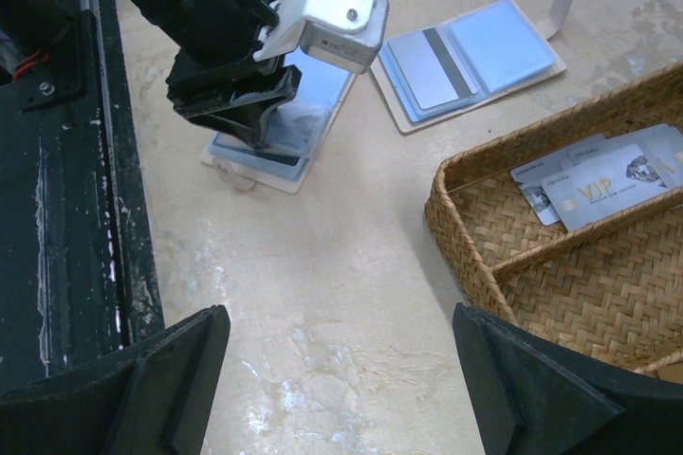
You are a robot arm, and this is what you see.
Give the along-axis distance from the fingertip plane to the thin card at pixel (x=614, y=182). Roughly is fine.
About 18 cm.
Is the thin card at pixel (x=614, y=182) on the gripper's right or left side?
right
